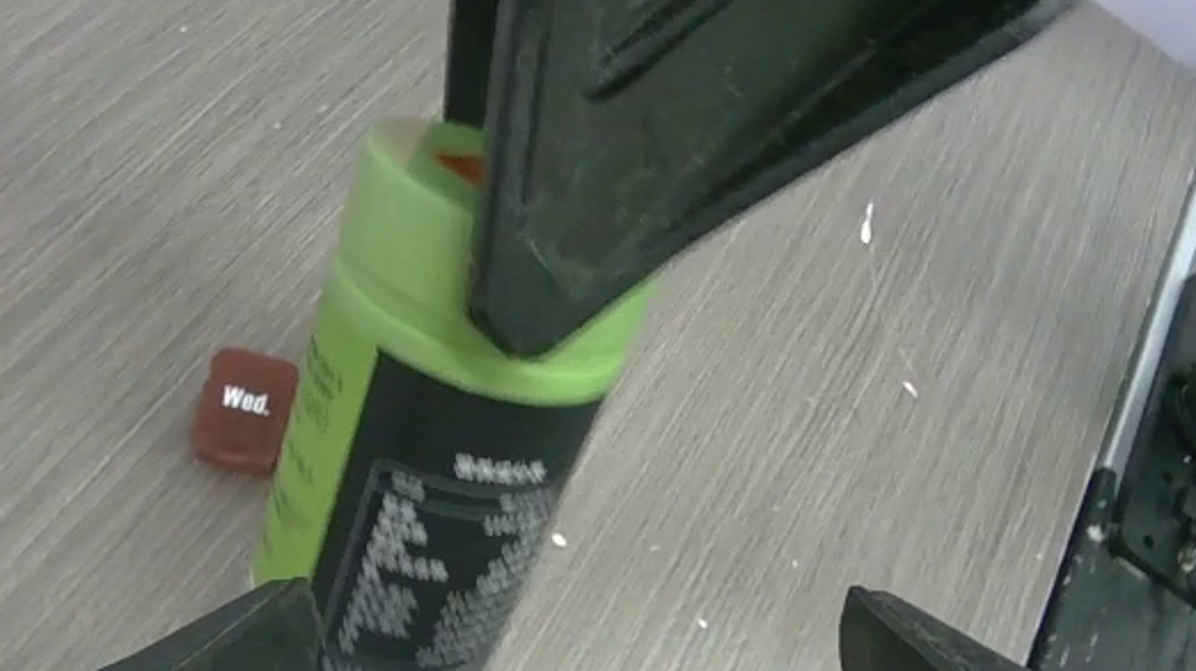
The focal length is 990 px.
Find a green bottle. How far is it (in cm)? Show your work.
Pixel: (434, 436)
Endpoints: (295, 408), (564, 482)
Span in the image = sqrt((564 - 295)**2 + (482 - 408)**2) = 279 px
True span ~ 4.5 cm
Depth = focal length * true span / span in the image = 990 * 4.5 / 279 = 16.0 cm
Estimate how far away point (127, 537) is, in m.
0.322
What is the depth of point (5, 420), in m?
0.324
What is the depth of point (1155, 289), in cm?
53.0
